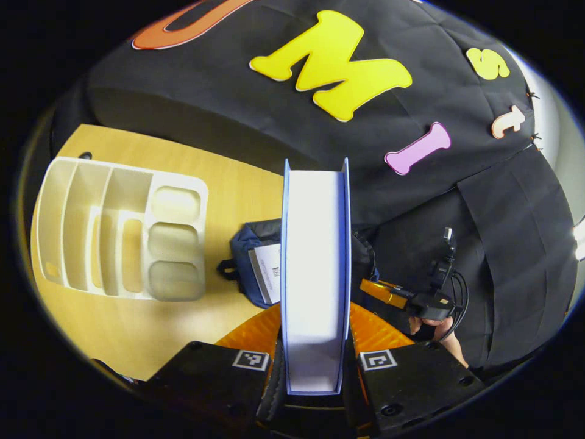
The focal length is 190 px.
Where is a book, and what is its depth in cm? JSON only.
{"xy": [315, 202], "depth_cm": 12.3}
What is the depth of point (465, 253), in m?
0.74
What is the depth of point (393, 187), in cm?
84.2
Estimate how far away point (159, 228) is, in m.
0.21
